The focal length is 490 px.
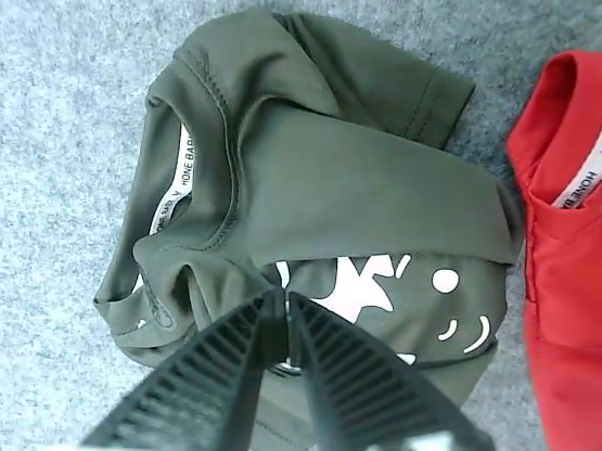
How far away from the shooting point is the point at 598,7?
0.657 ft

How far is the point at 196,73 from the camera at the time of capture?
0.186 m

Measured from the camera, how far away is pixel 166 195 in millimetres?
228

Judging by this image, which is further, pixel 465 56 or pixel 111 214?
pixel 111 214

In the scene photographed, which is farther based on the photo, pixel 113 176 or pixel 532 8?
pixel 113 176

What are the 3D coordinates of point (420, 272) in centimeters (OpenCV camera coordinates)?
(4.6, 1.8, 18.8)

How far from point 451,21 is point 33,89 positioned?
203 mm

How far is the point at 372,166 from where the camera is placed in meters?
0.191

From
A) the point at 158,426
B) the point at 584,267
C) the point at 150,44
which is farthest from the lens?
the point at 150,44

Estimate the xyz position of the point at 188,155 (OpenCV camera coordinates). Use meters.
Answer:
(-0.048, -0.030, 0.208)

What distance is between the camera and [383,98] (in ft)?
0.708

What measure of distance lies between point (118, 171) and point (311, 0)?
12.5 cm

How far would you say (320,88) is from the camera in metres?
0.198

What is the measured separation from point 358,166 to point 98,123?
5.36 inches

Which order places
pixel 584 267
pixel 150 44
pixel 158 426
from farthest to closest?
1. pixel 150 44
2. pixel 584 267
3. pixel 158 426

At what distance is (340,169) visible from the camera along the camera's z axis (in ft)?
0.639

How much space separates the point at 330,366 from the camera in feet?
0.327

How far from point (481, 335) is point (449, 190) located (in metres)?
0.062

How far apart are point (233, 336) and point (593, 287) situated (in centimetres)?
16.5

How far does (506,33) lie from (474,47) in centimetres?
1.4

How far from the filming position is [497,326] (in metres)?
0.200

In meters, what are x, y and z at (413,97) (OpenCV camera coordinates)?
(0.049, -0.056, 0.212)
